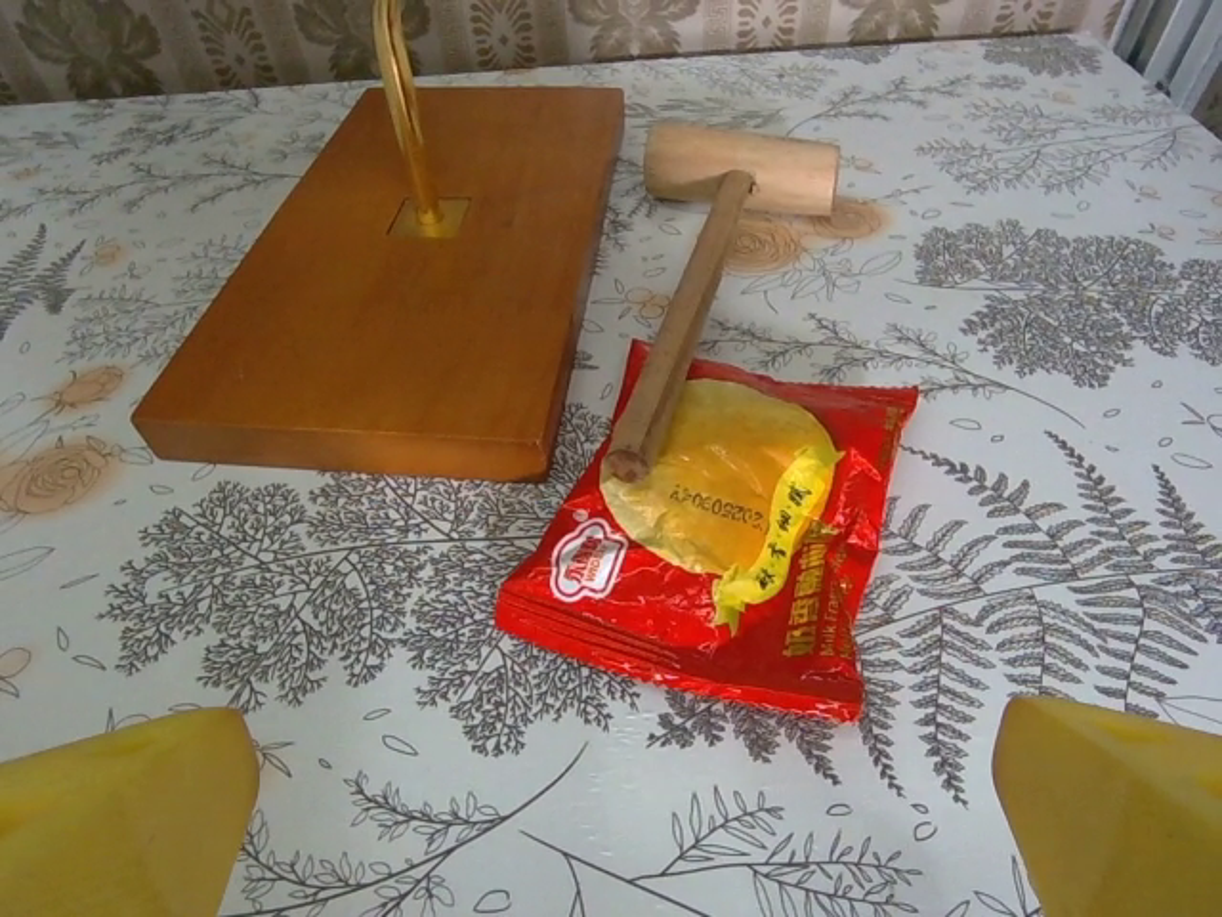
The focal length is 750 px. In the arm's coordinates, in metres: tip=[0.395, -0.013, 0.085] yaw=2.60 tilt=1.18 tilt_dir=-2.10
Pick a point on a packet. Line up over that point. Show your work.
Packet: pixel (711, 577)
Going straight down, the gripper lands at: (640, 883)
Offset right in the image ≈ 0.020 m
Offset up in the image ≈ 0.060 m
Image right, in the arm's axes = (cos(yaw), sin(yaw)) = (cos(2.60), sin(2.60)) = (-0.857, 0.516)
Image up, in the arm's axes = (-sin(yaw), cos(yaw)) = (-0.516, -0.857)
Move = offset right × image right + offset up × image up = 0.020 × (-0.857, 0.516) + 0.060 × (-0.516, -0.857) = (-0.048, -0.041) m
Goal = tip + move = (0.395, -0.013) + (-0.048, -0.041) = (0.347, -0.054) m
Distance to move = √((-0.048)² + (-0.041)²) = 0.063 m
Lined up to begin with (within 0.02 m)? 0.063 ≥ 0.02, so no
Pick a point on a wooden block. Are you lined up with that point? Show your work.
Wooden block: pixel (363, 344)
Going straight down, the gripper lands at: (640, 883)
Offset right in the image ≈ -0.078 m
Offset up in the image ≈ 0.142 m
Image right, in the arm's axes = (cos(yaw), sin(yaw)) = (cos(2.60), sin(2.60)) = (-0.857, 0.516)
Image up, in the arm's axes = (-sin(yaw), cos(yaw)) = (-0.516, -0.857)
Move = offset right × image right + offset up × image up = -0.078 × (-0.857, 0.516) + 0.142 × (-0.516, -0.857) = (-0.006, -0.162) m
Goal = tip + move = (0.395, -0.013) + (-0.006, -0.162) = (0.389, -0.175) m
Distance to move = √((-0.006)² + (-0.162)²) = 0.162 m
Lined up (within 0.02 m)? 0.162 ≥ 0.02, so no
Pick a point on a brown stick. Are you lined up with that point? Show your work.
Brown stick: pixel (642, 428)
Going straight down, the gripper lands at: (640, 883)
Offset right in the image ≈ 0.006 m
Offset up in the image ≈ 0.090 m
Image right, in the arm's axes = (cos(yaw), sin(yaw)) = (cos(2.60), sin(2.60)) = (-0.857, 0.516)
Image up, in the arm's axes = (-sin(yaw), cos(yaw)) = (-0.516, -0.857)
Move = offset right × image right + offset up × image up = 0.006 × (-0.857, 0.516) + 0.090 × (-0.516, -0.857) = (-0.052, -0.074) m
Goal = tip + move = (0.395, -0.013) + (-0.052, -0.074) = (0.343, -0.087) m
Distance to move = √((-0.052)² + (-0.074)²) = 0.090 m
Lined up (within 0.02 m)? 0.090 ≥ 0.02, so no
